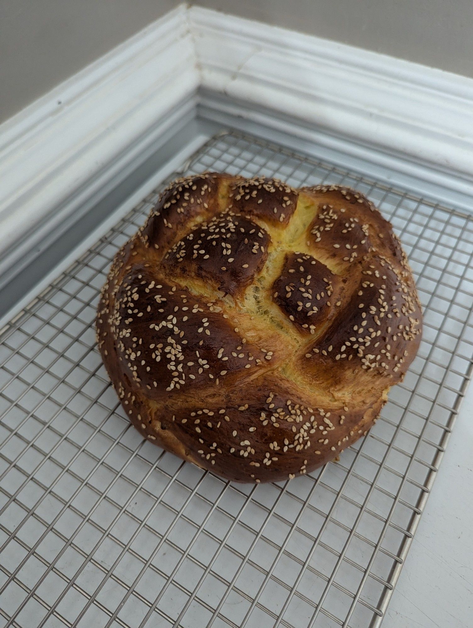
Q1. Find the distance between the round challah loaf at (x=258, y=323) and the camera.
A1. roughly 429 mm

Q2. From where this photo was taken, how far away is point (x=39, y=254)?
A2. roughly 558 mm

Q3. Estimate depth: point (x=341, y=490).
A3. roughly 437 mm

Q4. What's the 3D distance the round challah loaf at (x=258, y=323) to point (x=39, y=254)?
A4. roughly 234 mm

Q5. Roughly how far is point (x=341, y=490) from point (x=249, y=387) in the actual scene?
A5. roughly 99 mm

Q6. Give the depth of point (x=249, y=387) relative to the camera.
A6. roughly 416 mm

